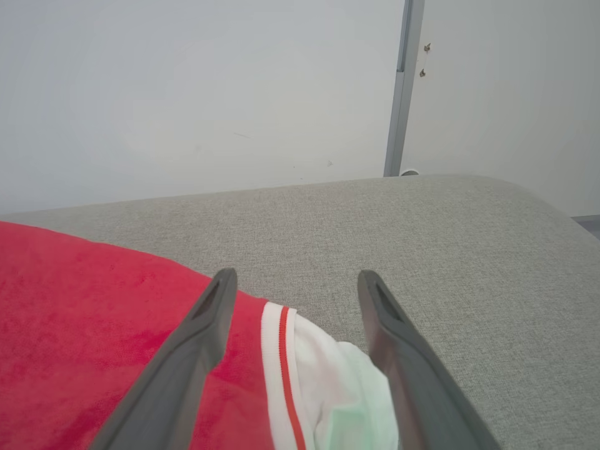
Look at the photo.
proximity winner the spot at column 49, row 130 vs the spot at column 282, row 326: spot at column 282, row 326
the spot at column 360, row 61/the spot at column 328, row 210 farther from lens: spot at column 360, row 61
the spot at column 255, row 37 camera range (centimeters): 42.8
the spot at column 590, row 422 observed depth (centimeters): 15.5
the spot at column 124, row 219 depth (from camera) (centimeters): 32.9
d(the spot at column 328, row 210, the spot at column 124, row 219) (centimeters): 21.8
